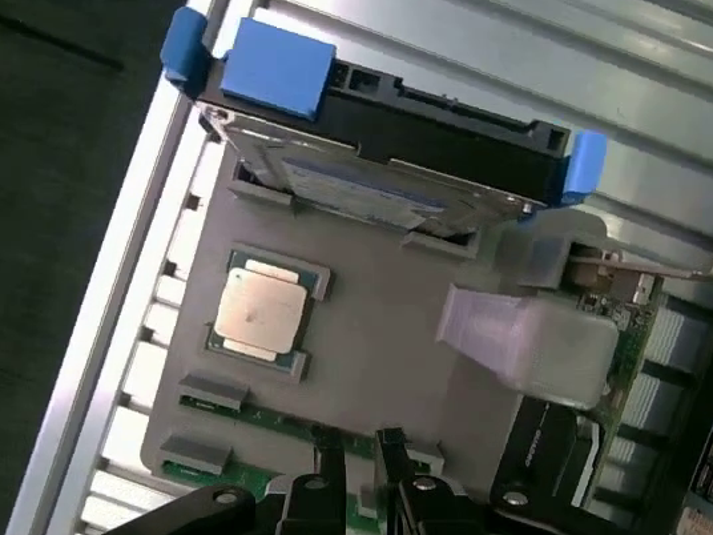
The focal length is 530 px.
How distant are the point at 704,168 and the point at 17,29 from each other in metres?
1.312

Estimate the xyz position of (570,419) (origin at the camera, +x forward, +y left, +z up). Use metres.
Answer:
(0.228, -0.093, -0.067)

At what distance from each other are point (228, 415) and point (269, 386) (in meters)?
0.032

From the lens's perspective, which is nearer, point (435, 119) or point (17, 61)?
point (435, 119)

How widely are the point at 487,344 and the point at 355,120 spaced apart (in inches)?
3.83

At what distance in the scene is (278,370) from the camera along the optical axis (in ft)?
0.914

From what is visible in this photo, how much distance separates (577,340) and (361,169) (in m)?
0.082

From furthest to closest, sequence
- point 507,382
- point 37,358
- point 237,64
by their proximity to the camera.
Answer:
point 37,358 > point 507,382 > point 237,64

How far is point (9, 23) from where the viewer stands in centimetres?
110.8

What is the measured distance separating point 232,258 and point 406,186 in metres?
0.139

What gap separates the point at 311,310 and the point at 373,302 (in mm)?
34

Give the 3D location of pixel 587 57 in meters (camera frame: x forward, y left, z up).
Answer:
(0.306, -0.132, 0.119)

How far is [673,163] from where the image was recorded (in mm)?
310

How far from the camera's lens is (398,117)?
5.66 inches

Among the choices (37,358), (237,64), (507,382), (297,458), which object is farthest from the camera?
(37,358)

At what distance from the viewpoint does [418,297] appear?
0.959 feet

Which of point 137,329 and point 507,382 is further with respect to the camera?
point 137,329

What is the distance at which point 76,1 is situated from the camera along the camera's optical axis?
1.139m

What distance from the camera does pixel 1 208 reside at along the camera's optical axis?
1.124 meters

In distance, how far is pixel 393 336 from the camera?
29.1 centimetres

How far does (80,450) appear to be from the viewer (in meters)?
0.292

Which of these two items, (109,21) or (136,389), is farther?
(109,21)

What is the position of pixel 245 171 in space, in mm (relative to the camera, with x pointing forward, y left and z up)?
(255, 54, 47)
